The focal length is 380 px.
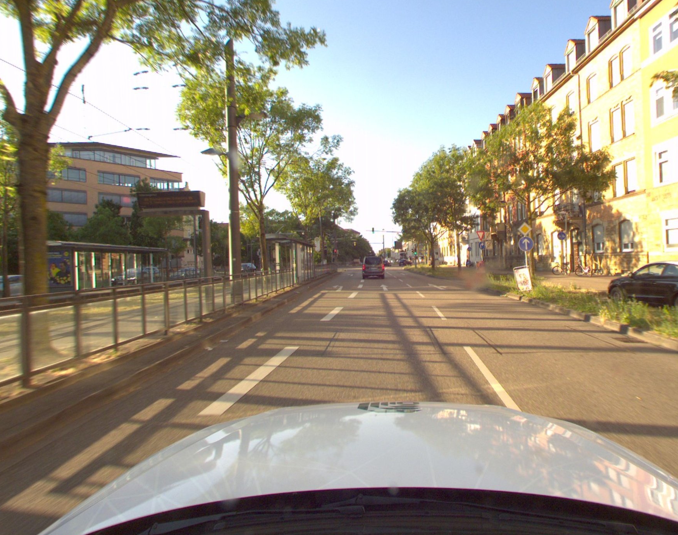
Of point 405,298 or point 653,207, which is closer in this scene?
point 405,298

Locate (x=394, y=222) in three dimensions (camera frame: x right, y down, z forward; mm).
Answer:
(6226, -4853, 39843)

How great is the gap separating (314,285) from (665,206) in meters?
19.8

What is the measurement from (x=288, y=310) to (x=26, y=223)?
7.74 metres

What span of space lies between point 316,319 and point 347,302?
164 inches

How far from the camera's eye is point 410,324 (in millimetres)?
8933

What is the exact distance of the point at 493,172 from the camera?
14667mm

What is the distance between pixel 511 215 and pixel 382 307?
33671 mm

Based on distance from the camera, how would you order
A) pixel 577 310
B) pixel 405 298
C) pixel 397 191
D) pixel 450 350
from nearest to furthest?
1. pixel 450 350
2. pixel 577 310
3. pixel 405 298
4. pixel 397 191

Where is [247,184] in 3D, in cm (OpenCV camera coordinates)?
(-395, -367, 1735)

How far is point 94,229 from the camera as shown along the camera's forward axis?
1667 inches

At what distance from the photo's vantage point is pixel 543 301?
11711mm

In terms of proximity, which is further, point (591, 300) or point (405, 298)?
point (405, 298)

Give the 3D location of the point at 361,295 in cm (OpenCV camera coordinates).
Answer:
(111, 124, 1683)

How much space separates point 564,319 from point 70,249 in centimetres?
2241

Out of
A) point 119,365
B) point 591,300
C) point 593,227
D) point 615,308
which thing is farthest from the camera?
point 593,227

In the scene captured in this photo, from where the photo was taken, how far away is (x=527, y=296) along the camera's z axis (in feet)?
43.2

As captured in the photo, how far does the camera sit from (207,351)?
6.99 meters

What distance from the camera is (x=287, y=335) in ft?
26.5

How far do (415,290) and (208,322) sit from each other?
12.6 metres

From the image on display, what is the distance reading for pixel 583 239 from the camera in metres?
25.8

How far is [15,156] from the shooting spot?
5.25 m
